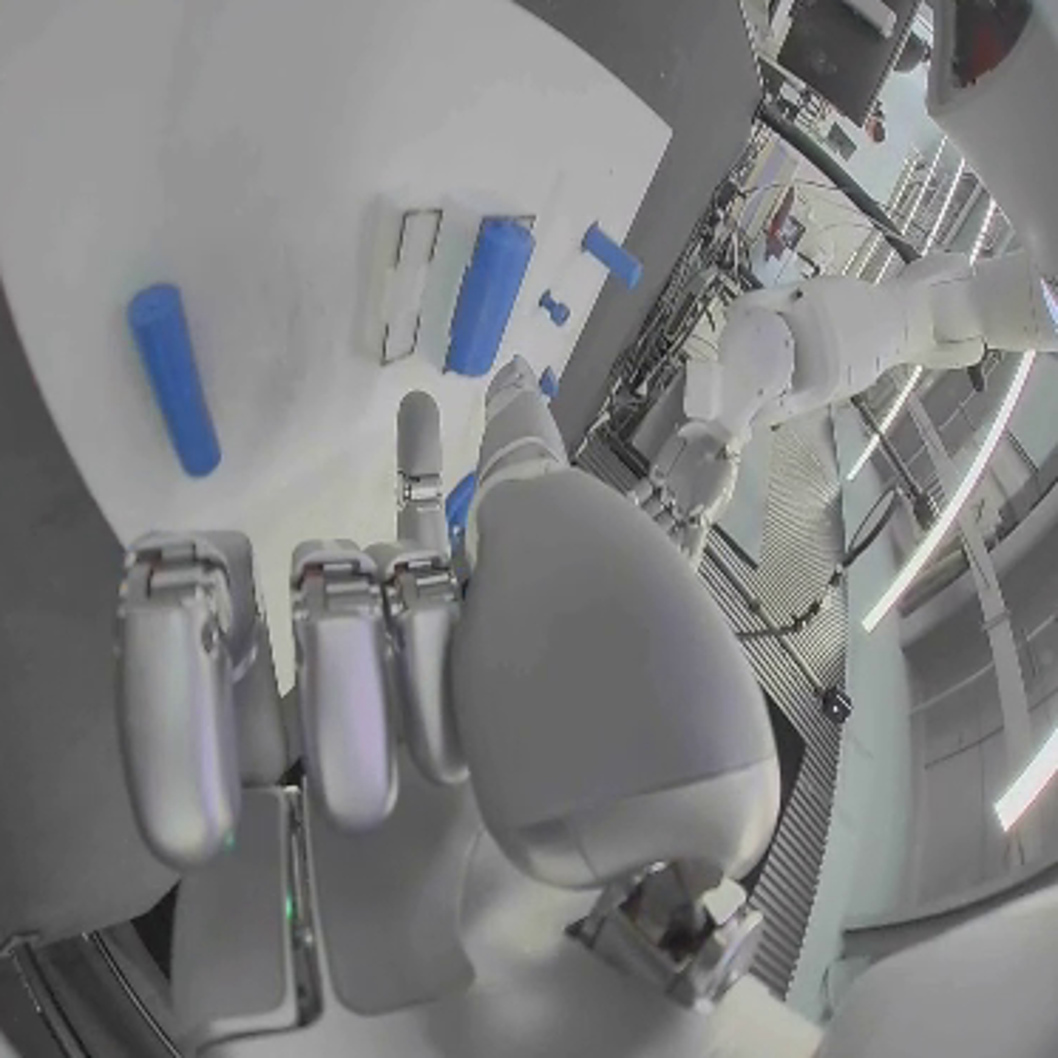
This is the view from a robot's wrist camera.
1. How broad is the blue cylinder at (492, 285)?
2.2 cm.
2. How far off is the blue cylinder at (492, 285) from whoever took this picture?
15.4 cm.
